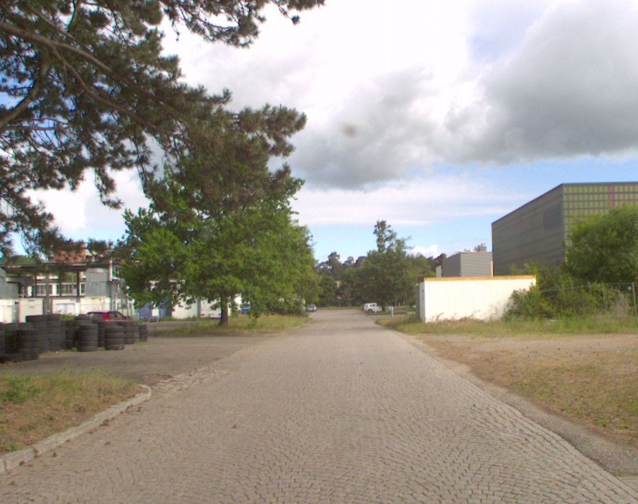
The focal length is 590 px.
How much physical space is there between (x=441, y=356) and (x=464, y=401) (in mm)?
7173

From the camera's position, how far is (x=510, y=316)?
3024cm

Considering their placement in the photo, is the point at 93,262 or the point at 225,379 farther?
the point at 93,262

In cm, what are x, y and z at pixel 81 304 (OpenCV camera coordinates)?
(-2703, 612, 6800)

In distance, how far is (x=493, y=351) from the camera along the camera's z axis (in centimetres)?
1686

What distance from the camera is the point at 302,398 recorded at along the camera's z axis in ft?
30.9

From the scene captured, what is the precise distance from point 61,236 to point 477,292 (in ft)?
75.4

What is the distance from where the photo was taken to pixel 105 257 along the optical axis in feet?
48.5

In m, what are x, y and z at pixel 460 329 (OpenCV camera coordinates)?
(6.79, 3.66, 27.63)

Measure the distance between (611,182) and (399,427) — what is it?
45.3m

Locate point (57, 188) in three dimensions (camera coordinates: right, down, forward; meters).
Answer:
(-6.64, -1.54, 15.40)

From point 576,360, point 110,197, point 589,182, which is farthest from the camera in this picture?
point 589,182

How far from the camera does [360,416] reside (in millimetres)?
7847

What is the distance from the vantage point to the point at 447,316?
31808 millimetres

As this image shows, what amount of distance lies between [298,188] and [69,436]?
27517mm

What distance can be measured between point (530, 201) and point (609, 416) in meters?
50.0

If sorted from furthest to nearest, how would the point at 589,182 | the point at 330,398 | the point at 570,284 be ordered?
1. the point at 589,182
2. the point at 570,284
3. the point at 330,398

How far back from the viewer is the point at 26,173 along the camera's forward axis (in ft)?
46.2

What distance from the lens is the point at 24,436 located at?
6.67m

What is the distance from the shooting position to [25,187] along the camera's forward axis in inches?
609

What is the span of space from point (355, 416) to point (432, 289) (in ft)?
81.2

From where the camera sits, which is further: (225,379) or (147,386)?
(225,379)

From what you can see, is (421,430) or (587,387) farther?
(587,387)
